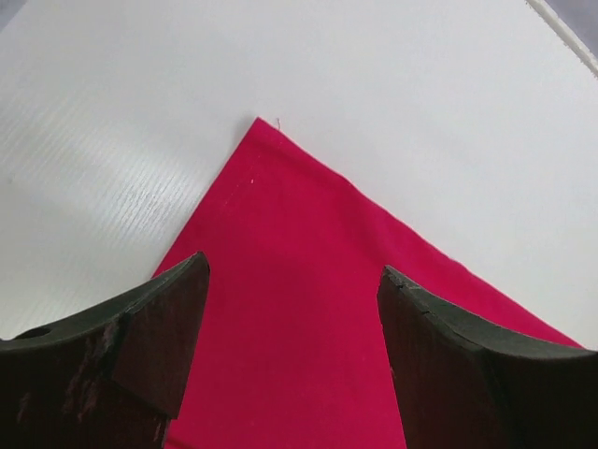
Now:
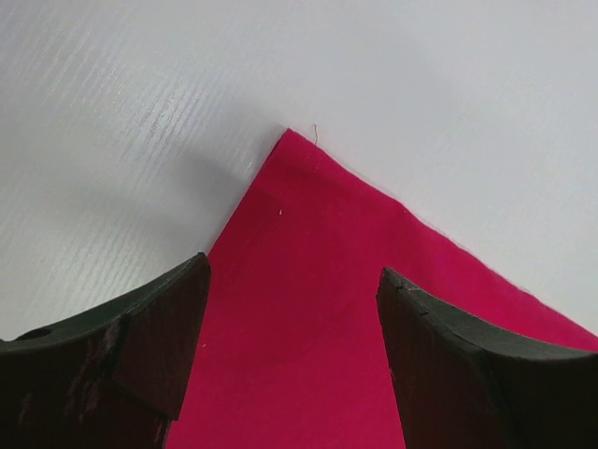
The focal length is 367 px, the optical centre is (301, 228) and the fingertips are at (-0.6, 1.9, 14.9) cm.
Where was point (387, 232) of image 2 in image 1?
[336, 202]
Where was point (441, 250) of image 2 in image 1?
[382, 221]
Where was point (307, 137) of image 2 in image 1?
[272, 124]
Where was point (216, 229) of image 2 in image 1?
[193, 202]
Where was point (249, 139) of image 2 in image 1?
[226, 125]
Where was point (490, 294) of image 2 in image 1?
[426, 261]
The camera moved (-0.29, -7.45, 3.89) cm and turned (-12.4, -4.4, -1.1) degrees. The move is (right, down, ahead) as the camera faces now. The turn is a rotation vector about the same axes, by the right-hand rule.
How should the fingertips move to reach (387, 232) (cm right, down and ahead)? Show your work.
Match in image 1: (336, 202)
Lens distortion: small
Without the rotation = (336, 202) rotated by (12.4, 4.4, 1.1) degrees = (368, 120)
Disparity in y = 120 − 232 = -112 px
Pixels from centre = 120 − 228 = -108 px
Depth = (focal length × move down − pixels from centre × move ahead) ÷ disparity = (367 × (-7.45) − (-108) × 3.89) ÷ (-112) = (-2734.15 − (-420.12)) ÷ (-112) = -2314.03 ÷ (-112) = 20.7 cm
Right of the camera = (x − centre x) × depth ÷ focal length = (387 − 301) × 20.7 ÷ 367 = 4.9 cm
Down from the camera = (y − centre y) × depth ÷ focal length = (232 − 228) × 20.7 ÷ 367 = 0.2 cm
Offset = (right, down, depth) − fingertips = (4.9, 0.2, 20.7) − (-0.6, 1.9, 14.9) = (5.5, -1.7, 5.8) cm
Between the fingers? no
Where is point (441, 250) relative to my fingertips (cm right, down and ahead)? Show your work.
Match in image 1: (382, 221)
Lens distortion: small
Without the rotation = (382, 221) rotated by (12.4, 4.4, 1.1) degrees = (416, 141)
Disparity in y = 141 − 250 = -109 px
Pixels from centre = 141 − 228 = -87 px
Depth = (focal length × move down − pixels from centre × move ahead) ÷ disparity = (367 × (-7.45) − (-87) × 3.89) ÷ (-109) = (-2734.15 − (-338.43)) ÷ (-109) = -2395.72 ÷ (-109) = 22.0 cm
Right of the camera = (x − centre x) × depth ÷ focal length = (441 − 301) × 22.0 ÷ 367 = 8.4 cm
Down from the camera = (y − centre y) × depth ÷ focal length = (250 − 228) × 22.0 ÷ 367 = 1.3 cm
Offset = (right, down, depth) − fingertips = (8.4, 1.3, 22.0) − (-0.6, 1.9, 14.9) = (9.0, -0.6, 7.1) cm
Between the fingers? no
